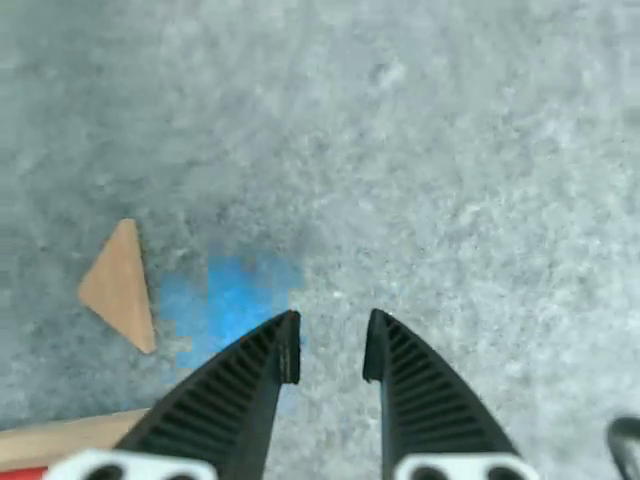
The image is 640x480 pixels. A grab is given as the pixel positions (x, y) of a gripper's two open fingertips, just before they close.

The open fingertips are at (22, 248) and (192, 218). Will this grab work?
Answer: No

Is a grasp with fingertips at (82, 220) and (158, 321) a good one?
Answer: No

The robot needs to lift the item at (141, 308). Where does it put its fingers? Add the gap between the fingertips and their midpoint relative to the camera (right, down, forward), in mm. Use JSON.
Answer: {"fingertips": [[64, 295], [176, 280]], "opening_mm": 46, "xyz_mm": [-80, 18, 171]}

